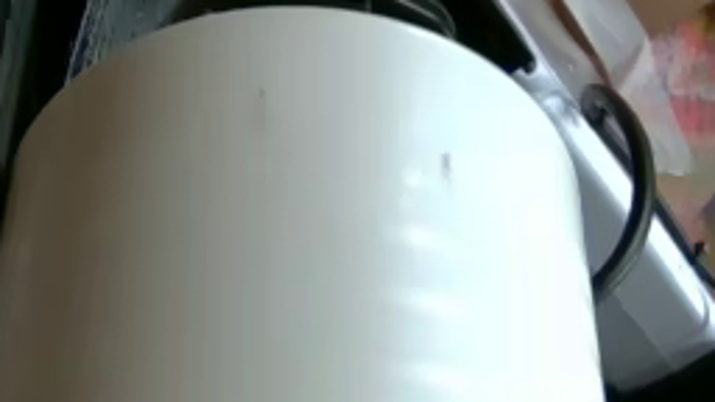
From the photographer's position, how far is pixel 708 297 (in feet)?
1.22

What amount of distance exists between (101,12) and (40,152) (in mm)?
36

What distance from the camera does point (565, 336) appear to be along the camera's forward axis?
0.09m

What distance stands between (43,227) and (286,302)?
0.03 m

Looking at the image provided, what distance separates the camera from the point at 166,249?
0.08 m

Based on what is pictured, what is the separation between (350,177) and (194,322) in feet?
0.07

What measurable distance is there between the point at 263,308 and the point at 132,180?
20 mm

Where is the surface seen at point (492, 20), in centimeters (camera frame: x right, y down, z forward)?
(3.7, -5.0, 26.2)

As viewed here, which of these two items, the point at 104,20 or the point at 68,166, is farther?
the point at 104,20

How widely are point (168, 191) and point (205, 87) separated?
0.041 feet

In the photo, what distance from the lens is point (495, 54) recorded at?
271mm

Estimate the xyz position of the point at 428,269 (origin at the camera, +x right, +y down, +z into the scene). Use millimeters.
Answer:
(6, 6, 83)

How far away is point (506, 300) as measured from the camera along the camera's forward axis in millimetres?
87

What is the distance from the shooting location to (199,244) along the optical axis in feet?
0.26

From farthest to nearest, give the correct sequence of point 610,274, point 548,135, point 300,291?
point 610,274, point 548,135, point 300,291

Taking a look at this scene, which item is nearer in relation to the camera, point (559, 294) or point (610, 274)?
point (559, 294)

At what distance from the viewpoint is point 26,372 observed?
0.258 ft

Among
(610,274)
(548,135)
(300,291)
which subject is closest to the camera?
(300,291)

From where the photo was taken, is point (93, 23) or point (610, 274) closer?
point (93, 23)

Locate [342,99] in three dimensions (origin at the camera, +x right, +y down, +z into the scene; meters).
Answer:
(-0.002, -0.010, 0.090)

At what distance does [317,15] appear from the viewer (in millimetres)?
96

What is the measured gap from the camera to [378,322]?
77 mm
